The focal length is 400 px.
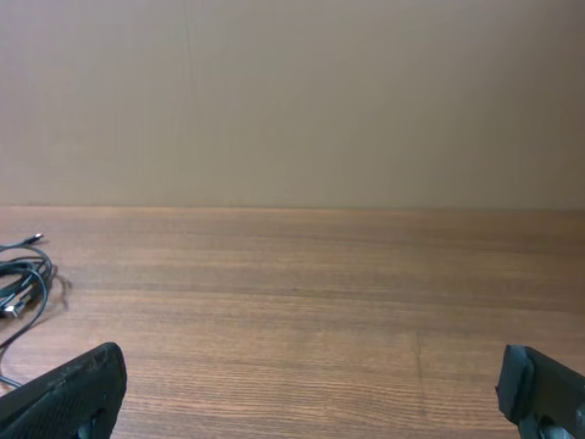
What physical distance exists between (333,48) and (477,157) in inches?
10.43

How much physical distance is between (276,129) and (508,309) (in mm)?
390

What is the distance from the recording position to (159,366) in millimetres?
349

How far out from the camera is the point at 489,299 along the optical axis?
15.94 inches

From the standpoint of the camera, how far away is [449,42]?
0.509 meters

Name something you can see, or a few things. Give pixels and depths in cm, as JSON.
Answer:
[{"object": "plain beige wall", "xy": [323, 99], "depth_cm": 56.4}]

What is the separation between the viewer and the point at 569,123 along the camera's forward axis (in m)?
0.534

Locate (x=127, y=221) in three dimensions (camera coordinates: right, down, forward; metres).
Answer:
(-0.251, 0.003, 0.622)

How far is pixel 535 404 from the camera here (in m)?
0.080

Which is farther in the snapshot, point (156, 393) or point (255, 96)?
point (255, 96)

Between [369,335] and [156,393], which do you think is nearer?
[156,393]

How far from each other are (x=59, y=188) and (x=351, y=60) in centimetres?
52.0

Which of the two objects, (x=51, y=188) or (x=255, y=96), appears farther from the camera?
(x=51, y=188)

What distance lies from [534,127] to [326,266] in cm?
36.6

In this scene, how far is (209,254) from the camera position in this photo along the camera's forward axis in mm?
520

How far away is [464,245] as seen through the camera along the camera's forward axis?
19.98 inches

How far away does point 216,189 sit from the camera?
649 mm

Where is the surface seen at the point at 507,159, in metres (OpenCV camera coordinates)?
(0.322, -0.090, 0.569)
